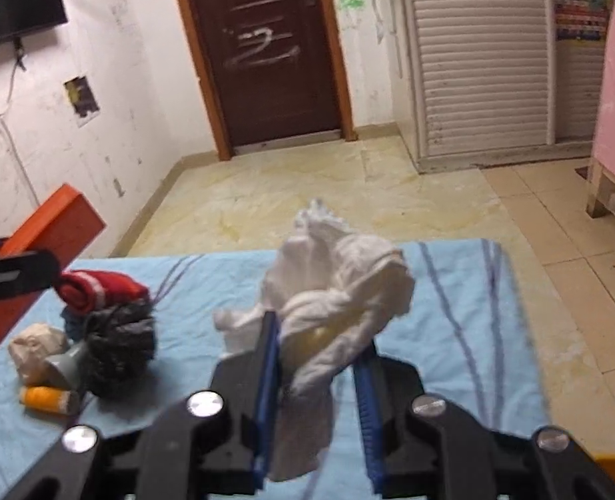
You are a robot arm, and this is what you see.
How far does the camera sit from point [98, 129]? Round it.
1.7 m
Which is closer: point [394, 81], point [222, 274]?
Point [222, 274]
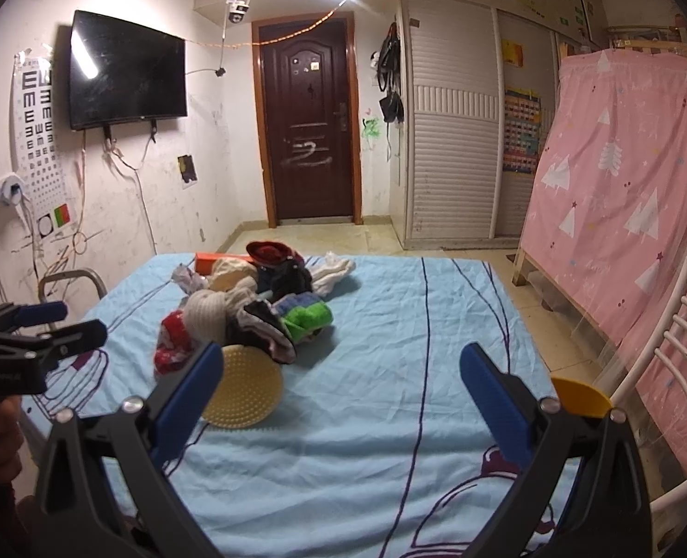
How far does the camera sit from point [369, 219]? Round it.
2.7 m
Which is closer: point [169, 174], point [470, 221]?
Point [169, 174]
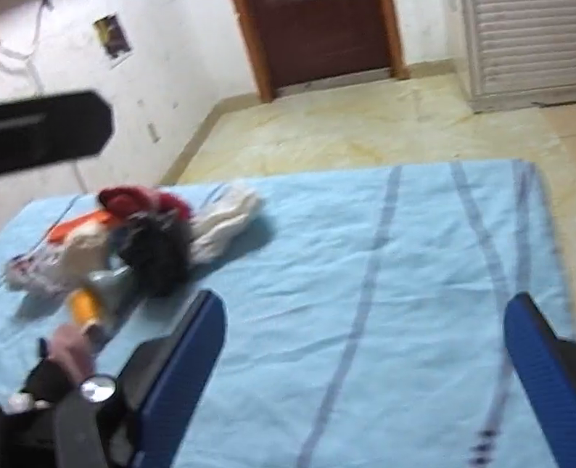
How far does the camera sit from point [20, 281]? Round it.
0.3 m
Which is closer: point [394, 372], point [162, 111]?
Point [394, 372]
